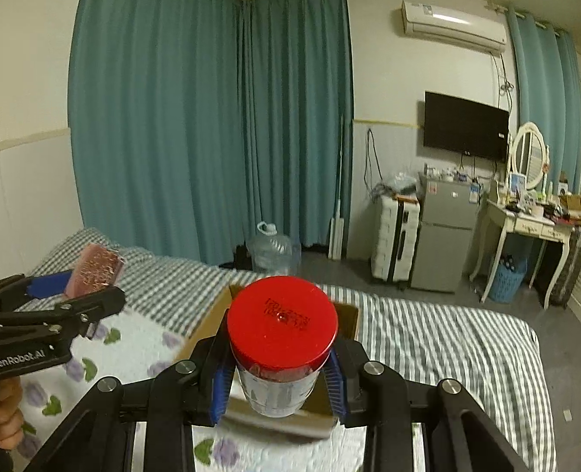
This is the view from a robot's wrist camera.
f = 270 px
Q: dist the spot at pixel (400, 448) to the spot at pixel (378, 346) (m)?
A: 0.451 meters
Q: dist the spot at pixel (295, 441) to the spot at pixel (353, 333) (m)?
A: 0.189 meters
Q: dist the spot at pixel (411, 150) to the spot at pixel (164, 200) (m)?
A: 1.772 meters
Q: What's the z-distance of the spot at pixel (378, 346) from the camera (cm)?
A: 44.3 centimeters
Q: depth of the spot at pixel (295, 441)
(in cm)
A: 29.7 centimeters
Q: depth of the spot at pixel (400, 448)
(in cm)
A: 4.2 centimeters
